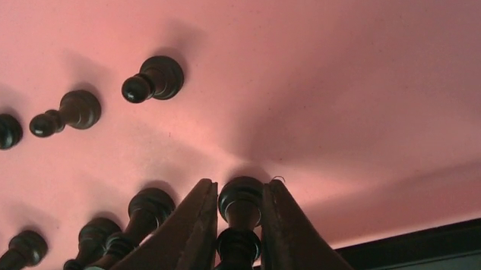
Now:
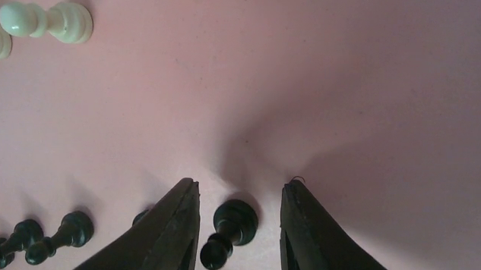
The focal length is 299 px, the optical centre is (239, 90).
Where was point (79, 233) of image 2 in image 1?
[5, 132]
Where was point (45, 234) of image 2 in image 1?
out of view
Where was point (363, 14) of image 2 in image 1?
out of view
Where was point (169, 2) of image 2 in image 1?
out of view
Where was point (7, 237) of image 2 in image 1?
out of view
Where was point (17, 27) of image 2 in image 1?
out of view
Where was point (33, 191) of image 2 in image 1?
out of view
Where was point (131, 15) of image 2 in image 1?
out of view
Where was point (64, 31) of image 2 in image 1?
out of view
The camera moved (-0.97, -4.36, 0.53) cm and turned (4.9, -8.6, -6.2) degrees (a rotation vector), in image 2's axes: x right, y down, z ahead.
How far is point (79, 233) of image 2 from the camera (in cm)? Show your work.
In image 1: (5, 132)
Lens distortion: small
Without the rotation = (5, 132) rotated by (-4.9, 8.6, 6.2) degrees = (64, 132)
Parallax in y = 132 − 233 = -101 px
Pixels from centre = 132 − 90 = 42 px
Depth = (focal length × move down − pixels from centre × move ahead) / parallax = (299 × (-4.36) − 42 × 0.53) / (-101) = (-1303.64 − 22.26) / (-101) = -1325.9 / (-101) = 13.1 cm
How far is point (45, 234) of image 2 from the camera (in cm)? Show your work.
In image 1: out of view, so can't triangulate
Estimated depth ≈ 14.5 cm
